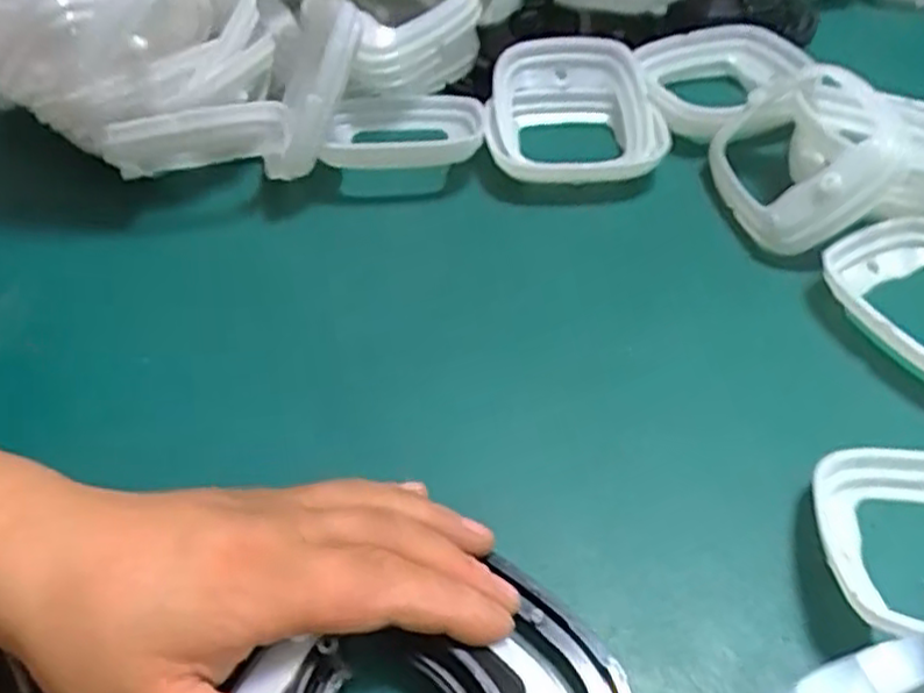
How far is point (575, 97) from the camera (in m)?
0.46
